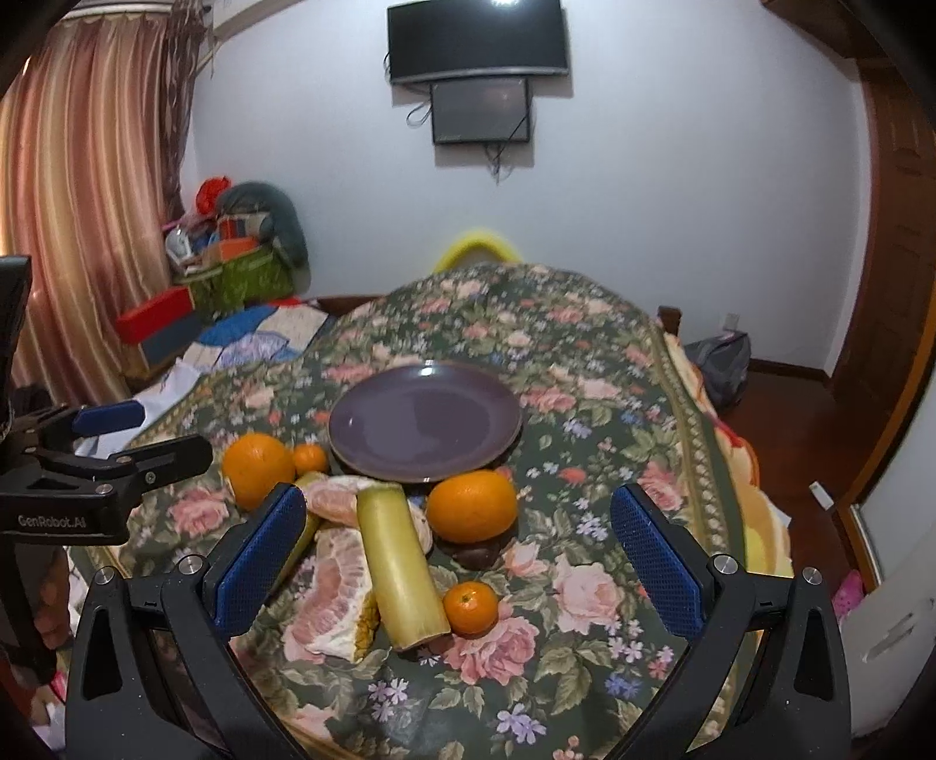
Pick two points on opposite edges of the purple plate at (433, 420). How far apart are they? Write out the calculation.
Real size ≈ 18.9 cm
Opposite edges: (330, 441), (518, 403)
Apparent size = √((518 − 330)² + (441 − 403)²) = 192 px
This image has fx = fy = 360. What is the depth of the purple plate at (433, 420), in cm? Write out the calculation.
Distance from the camera = focal length × real size / apparent size = 360 × 18.9 / 192 = 35.4 cm
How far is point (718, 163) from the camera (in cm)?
100.6
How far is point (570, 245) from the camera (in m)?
1.400
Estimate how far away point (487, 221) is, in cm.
141.8
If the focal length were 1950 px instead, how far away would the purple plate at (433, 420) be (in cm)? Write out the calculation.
Distance from the camera = focal length × real size / apparent size = 1950 × 18.9 / 192 = 192.0 cm
